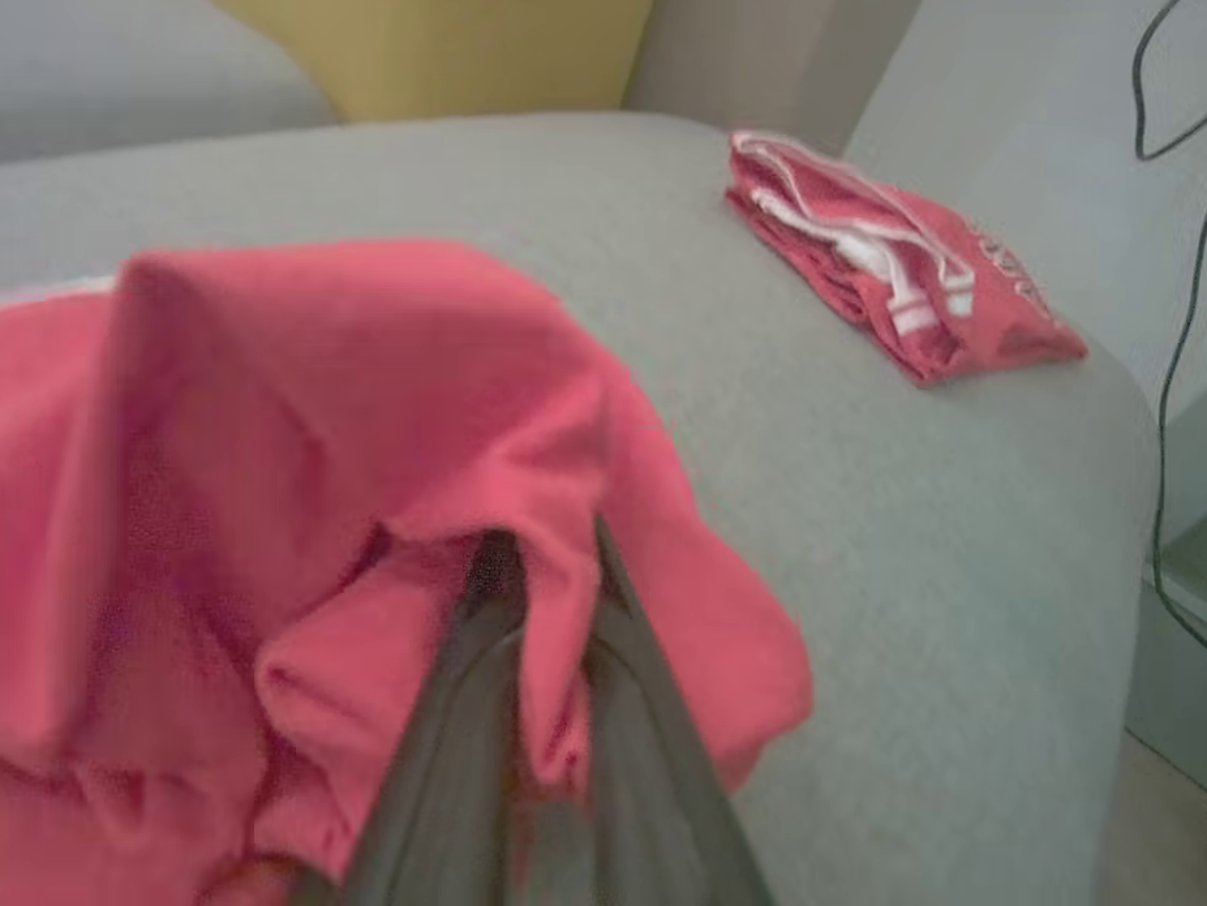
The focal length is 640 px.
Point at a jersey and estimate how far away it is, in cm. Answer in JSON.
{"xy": [887, 261], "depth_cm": 31.7}
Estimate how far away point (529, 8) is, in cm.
54.1
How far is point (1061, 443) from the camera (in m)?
0.317
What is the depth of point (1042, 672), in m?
0.214
